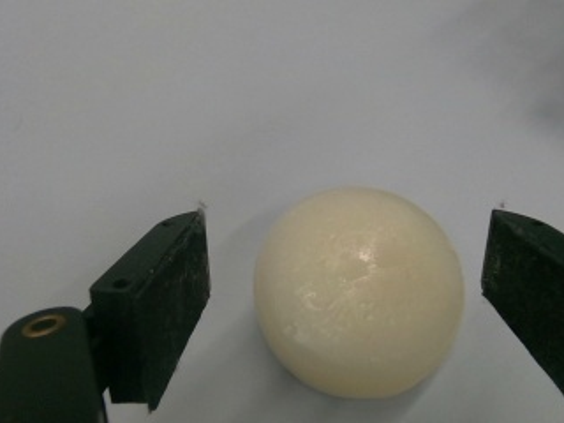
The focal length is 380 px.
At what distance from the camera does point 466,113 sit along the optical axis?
0.640 ft

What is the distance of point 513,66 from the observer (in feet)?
0.71

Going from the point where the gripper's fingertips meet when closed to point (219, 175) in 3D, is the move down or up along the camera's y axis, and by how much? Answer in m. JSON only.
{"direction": "up", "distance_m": 0.024}

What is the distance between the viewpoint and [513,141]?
7.28 inches

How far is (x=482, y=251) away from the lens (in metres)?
0.15

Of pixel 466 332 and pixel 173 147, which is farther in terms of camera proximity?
pixel 173 147

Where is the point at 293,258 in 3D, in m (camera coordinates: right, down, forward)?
(0.004, 0.014, 0.116)

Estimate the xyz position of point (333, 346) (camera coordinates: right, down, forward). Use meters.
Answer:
(0.014, 0.037, 0.105)

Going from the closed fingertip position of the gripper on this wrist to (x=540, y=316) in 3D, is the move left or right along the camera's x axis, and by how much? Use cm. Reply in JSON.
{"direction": "right", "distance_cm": 3.7}

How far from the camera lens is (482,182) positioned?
0.565 feet

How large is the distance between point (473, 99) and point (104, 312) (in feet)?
0.67

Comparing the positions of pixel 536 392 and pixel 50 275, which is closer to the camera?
pixel 536 392

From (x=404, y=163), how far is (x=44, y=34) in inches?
8.55

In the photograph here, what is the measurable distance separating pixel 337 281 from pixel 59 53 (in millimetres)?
209

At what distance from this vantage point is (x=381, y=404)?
0.12 metres

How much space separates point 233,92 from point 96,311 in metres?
0.16

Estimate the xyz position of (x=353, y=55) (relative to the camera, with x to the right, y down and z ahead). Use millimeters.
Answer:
(42, -91, 219)

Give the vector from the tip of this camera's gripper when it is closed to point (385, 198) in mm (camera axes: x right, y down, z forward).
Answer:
(18, -12, 14)

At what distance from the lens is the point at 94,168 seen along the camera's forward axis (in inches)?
7.01

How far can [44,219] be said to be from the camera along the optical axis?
16.4 centimetres

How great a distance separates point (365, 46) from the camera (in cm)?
22.4

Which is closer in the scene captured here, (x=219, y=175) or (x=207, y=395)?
(x=207, y=395)

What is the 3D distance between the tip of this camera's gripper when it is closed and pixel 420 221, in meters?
0.03

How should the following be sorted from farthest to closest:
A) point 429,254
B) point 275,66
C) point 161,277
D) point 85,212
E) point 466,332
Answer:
point 275,66, point 85,212, point 466,332, point 429,254, point 161,277

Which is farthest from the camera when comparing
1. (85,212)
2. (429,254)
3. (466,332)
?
(85,212)

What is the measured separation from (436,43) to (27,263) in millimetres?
239

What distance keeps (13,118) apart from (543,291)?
0.750ft
